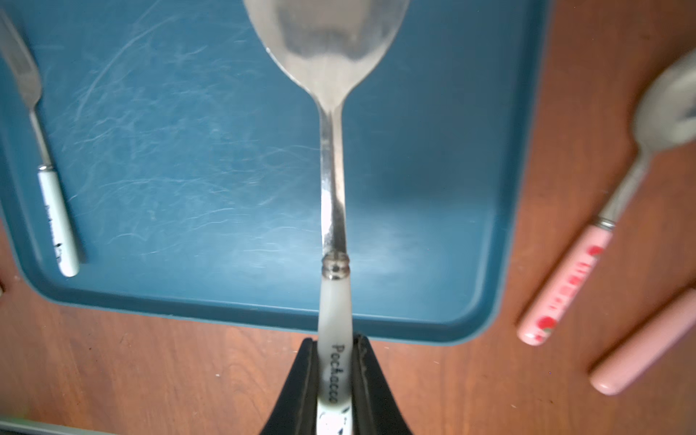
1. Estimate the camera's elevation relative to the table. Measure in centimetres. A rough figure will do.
17
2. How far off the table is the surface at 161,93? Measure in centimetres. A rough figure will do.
0
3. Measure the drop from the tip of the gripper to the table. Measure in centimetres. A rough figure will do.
8
